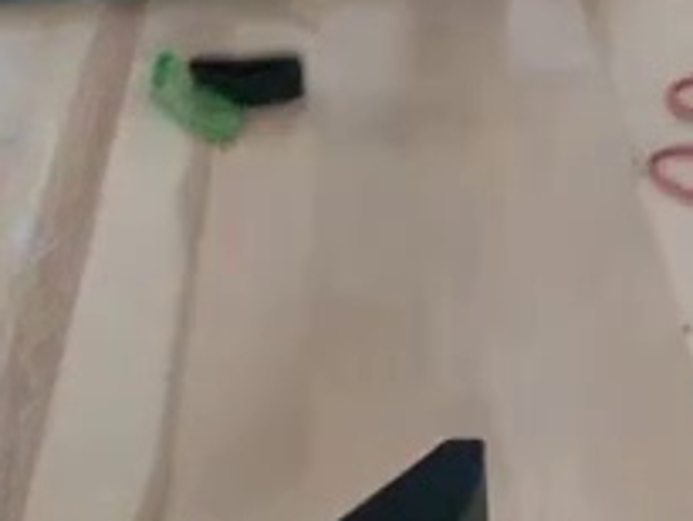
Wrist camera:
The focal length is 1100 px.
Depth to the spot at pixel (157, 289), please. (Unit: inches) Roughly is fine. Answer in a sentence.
The spot at pixel (157, 289) sits 18 inches from the camera.
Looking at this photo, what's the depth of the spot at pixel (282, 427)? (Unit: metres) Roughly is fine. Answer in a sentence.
The estimated depth of the spot at pixel (282, 427) from the camera is 0.39 metres.
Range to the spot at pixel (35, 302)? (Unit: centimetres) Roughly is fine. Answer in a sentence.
Measured from the camera, the spot at pixel (35, 302) is 46 centimetres away.
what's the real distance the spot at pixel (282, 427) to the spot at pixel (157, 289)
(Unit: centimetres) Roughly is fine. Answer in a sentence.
A string stretched from the spot at pixel (282, 427) to the spot at pixel (157, 289) would measure 9 centimetres.
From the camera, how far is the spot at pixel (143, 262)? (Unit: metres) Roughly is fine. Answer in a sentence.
The camera is separated from the spot at pixel (143, 262) by 0.46 metres.
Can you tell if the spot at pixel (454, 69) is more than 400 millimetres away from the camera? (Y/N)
Y
